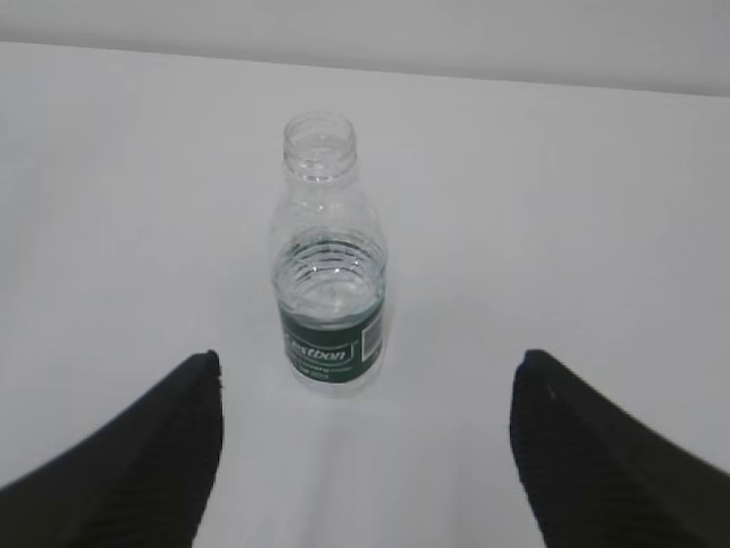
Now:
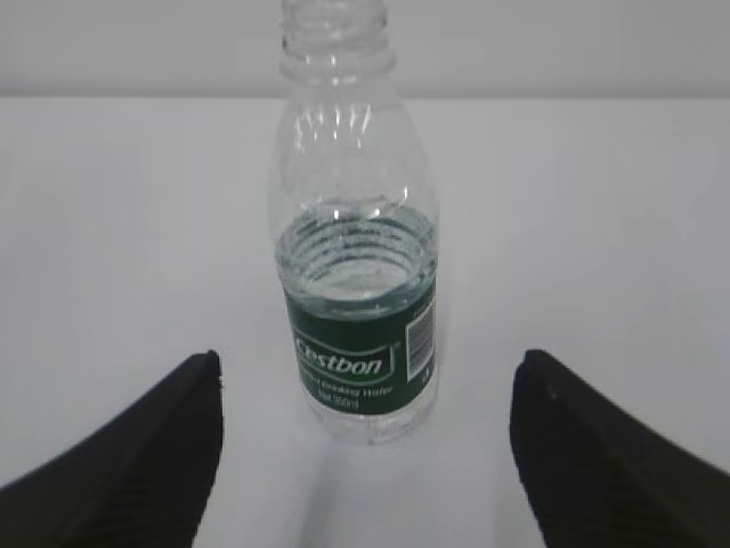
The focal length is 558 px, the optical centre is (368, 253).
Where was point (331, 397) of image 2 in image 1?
[308, 371]
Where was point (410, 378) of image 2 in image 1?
[363, 359]
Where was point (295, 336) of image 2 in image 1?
[285, 331]
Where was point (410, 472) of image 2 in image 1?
[362, 418]
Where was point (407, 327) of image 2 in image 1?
[363, 331]
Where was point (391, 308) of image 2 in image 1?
[353, 322]
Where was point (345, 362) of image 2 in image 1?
[319, 352]
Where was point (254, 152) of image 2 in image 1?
[235, 128]
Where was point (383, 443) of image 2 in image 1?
[344, 397]
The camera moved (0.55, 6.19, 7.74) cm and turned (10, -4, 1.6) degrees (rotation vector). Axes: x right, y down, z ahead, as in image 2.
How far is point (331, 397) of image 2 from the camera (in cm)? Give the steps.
In image 1: (308, 371)
Lens distortion: small
Corrected for the turn = (308, 371) rotated by (-10, 4, -1.6) degrees = (350, 478)
Shift in y = 478 - 397 = 81 px
Pixels from centre = 478 - 253 = 225 px
Depth = (focal length * move down - pixels from centre * move ahead) / shift = (558 * 6.19 - 225 * 7.74) / 81 = (3454.02 - 1741.5) / 81 = 1712.52 / 81 = 21.1 cm
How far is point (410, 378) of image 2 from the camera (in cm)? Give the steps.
In image 1: (363, 359)
Lens distortion: small
Corrected for the turn = (363, 359) rotated by (-10, 4, -1.6) degrees = (407, 464)
Shift in y = 464 - 378 = 86 px
Pixels from centre = 464 - 253 = 211 px
Depth = (focal length * move down - pixels from centre * move ahead) / shift = (558 * 6.19 - 211 * 7.74) / 86 = (3454.02 - 1633.14) / 86 = 1820.88 / 86 = 21.2 cm
